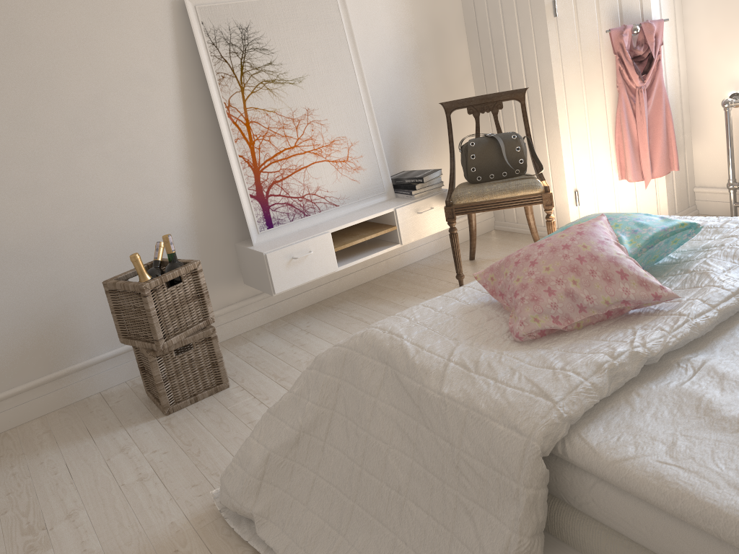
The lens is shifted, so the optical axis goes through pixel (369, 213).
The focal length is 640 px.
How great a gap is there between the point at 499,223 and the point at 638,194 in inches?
34.3

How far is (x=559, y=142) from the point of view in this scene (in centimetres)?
350

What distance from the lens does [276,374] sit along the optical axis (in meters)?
2.64

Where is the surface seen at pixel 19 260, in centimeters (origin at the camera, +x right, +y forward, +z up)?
(-142, 259, -19)

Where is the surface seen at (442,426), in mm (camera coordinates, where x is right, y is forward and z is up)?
(146, 1270, -427)

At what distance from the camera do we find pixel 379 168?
339cm

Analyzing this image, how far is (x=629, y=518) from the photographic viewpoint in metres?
1.01

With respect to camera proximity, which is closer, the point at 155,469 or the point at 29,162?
the point at 155,469

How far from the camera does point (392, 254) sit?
3650 millimetres

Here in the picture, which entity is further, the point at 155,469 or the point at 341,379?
the point at 155,469

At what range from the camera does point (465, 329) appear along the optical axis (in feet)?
5.03

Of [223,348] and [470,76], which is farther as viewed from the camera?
[470,76]

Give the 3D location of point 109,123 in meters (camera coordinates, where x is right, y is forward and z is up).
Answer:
(-1.12, 2.74, 0.38)

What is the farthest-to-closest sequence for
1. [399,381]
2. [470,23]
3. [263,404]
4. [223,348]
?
[470,23] → [223,348] → [263,404] → [399,381]

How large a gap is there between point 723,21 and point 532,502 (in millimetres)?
3045

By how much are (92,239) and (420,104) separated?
6.27 ft

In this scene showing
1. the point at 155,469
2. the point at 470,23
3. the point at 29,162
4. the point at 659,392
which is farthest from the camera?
the point at 470,23

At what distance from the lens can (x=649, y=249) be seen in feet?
5.33

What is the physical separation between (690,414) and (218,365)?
1.90 m

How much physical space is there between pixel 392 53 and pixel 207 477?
2392 millimetres

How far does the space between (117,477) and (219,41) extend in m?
1.86

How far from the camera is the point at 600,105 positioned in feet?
11.2

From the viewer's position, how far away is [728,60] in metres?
3.29
